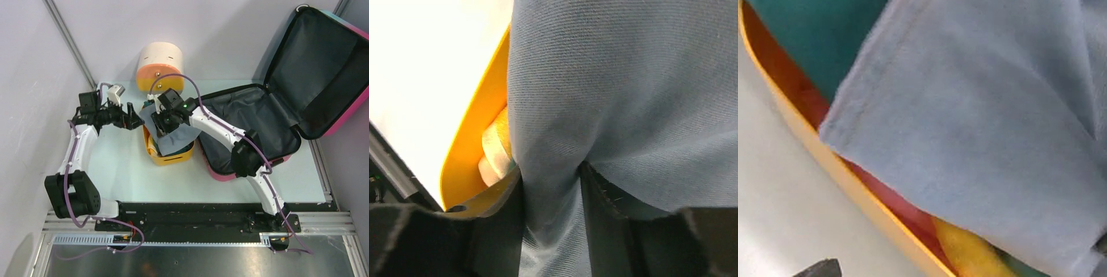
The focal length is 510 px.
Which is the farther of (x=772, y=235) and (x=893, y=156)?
(x=772, y=235)

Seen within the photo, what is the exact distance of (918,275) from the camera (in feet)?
1.11

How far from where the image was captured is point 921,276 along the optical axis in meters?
0.34

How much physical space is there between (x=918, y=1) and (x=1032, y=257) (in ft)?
0.41

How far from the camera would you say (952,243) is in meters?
0.28

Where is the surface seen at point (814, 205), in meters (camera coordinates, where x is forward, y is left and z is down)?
(0.339, 0.069, 0.044)

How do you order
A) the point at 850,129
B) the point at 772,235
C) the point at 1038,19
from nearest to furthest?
the point at 850,129
the point at 1038,19
the point at 772,235

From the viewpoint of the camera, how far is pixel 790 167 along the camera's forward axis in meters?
0.34

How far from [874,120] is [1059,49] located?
9.5cm

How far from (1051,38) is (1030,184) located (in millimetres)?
66

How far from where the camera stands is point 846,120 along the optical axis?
0.19 m

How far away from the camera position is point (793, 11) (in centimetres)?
23.3

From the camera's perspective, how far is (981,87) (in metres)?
0.21

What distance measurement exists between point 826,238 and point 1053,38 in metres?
0.19

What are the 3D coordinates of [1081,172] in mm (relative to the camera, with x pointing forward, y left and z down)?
(222, -69, 15)

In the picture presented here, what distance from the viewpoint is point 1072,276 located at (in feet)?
0.78

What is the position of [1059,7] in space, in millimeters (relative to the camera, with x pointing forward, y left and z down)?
(231, -60, -58)

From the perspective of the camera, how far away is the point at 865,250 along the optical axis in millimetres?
338

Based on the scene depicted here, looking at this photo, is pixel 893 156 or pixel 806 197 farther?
pixel 806 197

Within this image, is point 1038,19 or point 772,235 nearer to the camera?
point 1038,19

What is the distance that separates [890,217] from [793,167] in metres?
0.13

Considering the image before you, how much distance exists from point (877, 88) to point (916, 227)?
0.12 metres

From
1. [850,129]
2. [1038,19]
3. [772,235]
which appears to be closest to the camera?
[850,129]
